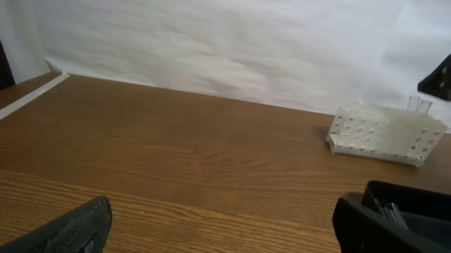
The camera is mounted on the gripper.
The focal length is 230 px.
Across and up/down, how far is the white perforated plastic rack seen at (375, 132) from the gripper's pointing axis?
Right: 0.273 metres, down: 0.128 metres.
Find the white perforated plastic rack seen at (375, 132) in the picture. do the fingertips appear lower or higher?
Lower.
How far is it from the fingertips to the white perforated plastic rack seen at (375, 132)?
Approximately 0.445 metres.
